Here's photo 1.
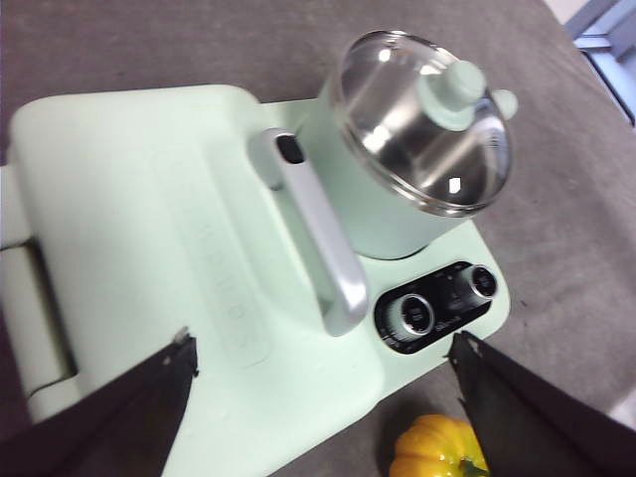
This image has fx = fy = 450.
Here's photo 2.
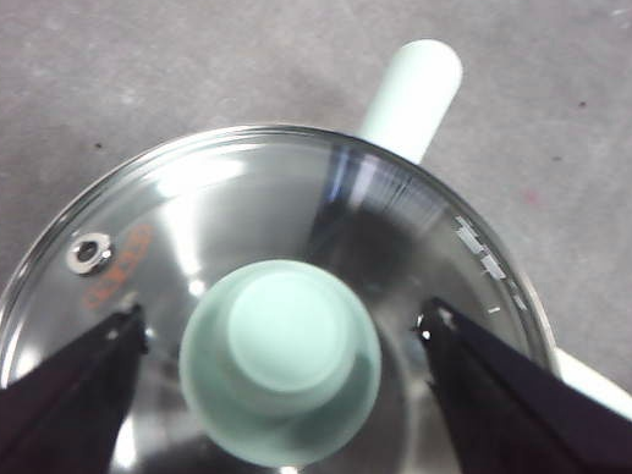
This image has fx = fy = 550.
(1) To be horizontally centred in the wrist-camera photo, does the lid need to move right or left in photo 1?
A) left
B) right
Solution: A) left
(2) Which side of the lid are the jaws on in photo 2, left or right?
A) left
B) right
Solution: B) right
